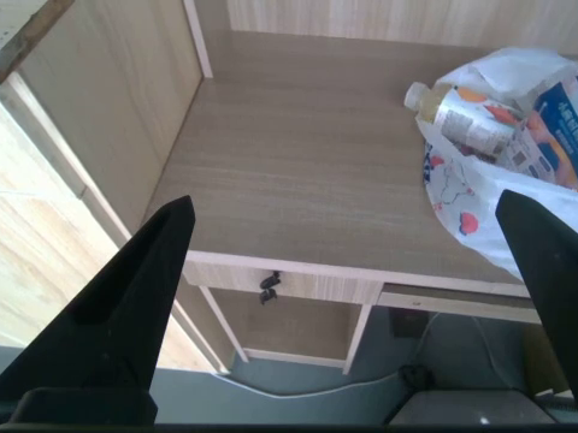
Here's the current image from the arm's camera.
Of the point at (410, 271) and the point at (70, 156), the one farther from the camera is the point at (410, 271).
From the viewpoint of this photo, the point at (307, 61) is 0.68 metres away.
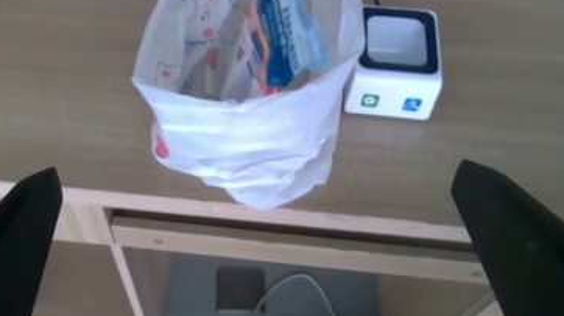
Of the point at (16, 212) and the point at (320, 5), the one farther from the camera is the point at (320, 5).
From the viewpoint of this photo, the point at (161, 301) is 1.03 metres away.
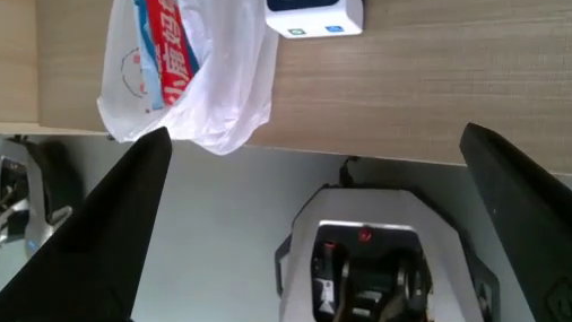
Of the point at (70, 49) and the point at (252, 26), the one farther from the camera is the point at (70, 49).
From the viewpoint of this photo, the point at (29, 93) is 0.72 metres away.
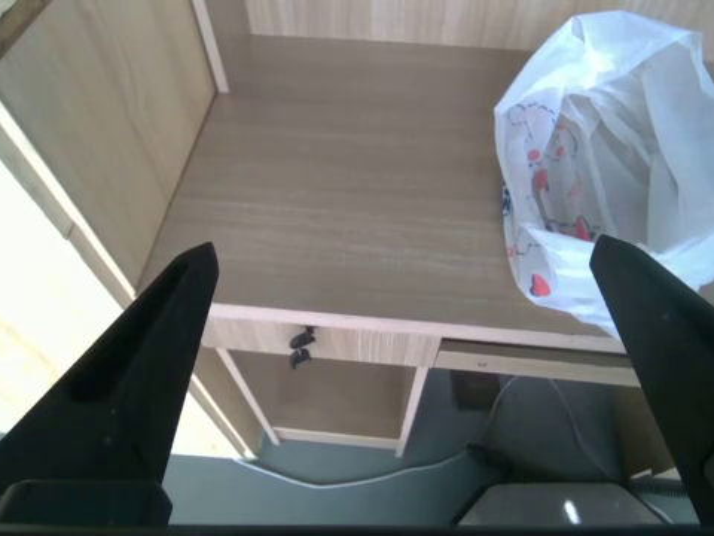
Of the point at (146, 428) and the point at (87, 258), the one farther from the camera is the point at (87, 258).
From the viewpoint of this photo, the point at (14, 121) is 0.31 metres away.
